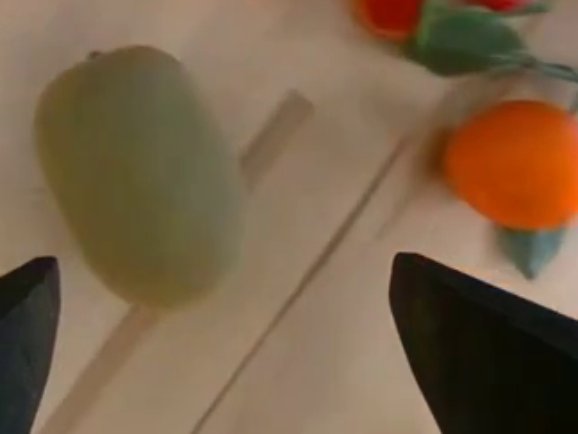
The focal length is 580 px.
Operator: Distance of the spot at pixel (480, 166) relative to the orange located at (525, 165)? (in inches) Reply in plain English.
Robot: My estimate is 0.5 inches.
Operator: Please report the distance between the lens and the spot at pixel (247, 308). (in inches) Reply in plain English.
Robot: Around 7.8 inches.
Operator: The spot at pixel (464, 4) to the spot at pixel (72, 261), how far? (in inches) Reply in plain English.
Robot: It's about 6.0 inches.
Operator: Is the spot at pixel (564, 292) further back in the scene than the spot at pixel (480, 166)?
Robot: yes
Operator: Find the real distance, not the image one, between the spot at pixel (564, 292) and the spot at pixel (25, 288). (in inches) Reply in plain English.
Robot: About 8.5 inches apart.
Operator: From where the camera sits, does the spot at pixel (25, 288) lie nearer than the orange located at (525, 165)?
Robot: yes
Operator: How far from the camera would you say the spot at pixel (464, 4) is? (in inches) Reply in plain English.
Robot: Somewhere near 8.0 inches.
